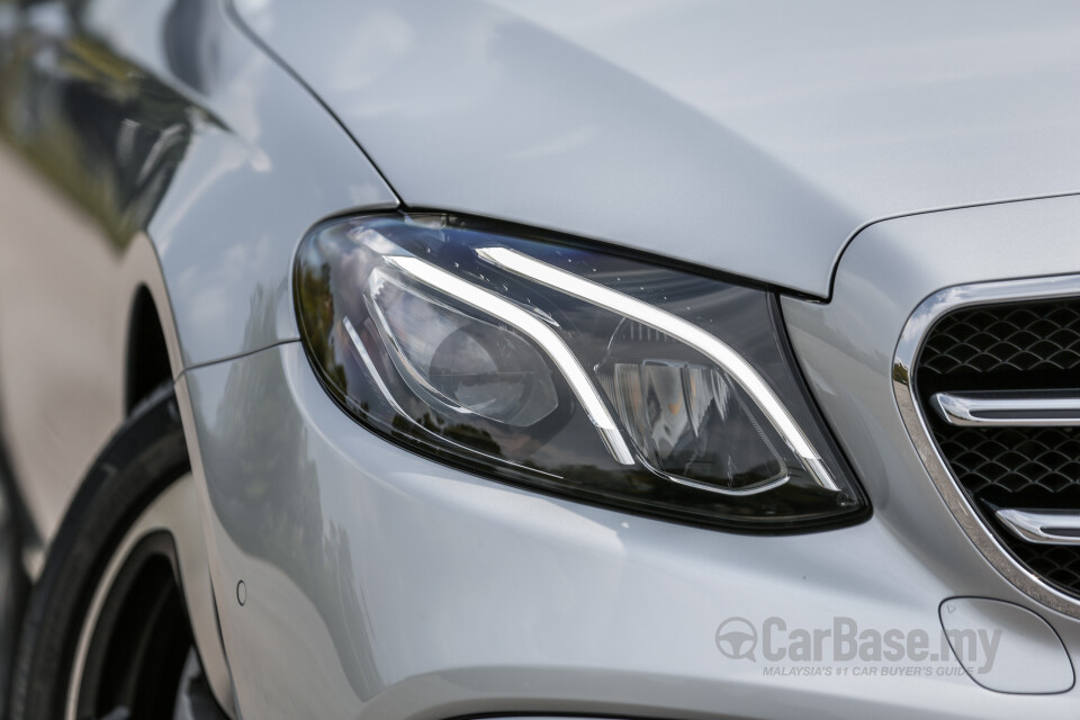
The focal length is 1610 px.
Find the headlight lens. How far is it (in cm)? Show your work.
Position in the image: (570, 372)
Edges: (296, 278), (863, 498)
Apparent size = sqrt((863 - 296)**2 + (498 - 278)**2) = 608 px
Physical size ~ 53.0 cm
Depth = focal length * physical size / apparent size = 1610 * 53.0 / 608 = 140.3 cm
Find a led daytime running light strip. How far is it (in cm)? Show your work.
Position in the image: (677, 332)
Edges: (482, 248), (836, 484)
Apparent size = sqrt((836 - 482)**2 + (484 - 248)**2) = 425 px
Physical size ~ 37.0 cm
Depth = focal length * physical size / apparent size = 1610 * 37.0 / 425 = 140.2 cm
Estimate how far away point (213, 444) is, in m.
1.50
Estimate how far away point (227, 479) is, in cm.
147.2
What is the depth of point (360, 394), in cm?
141.7
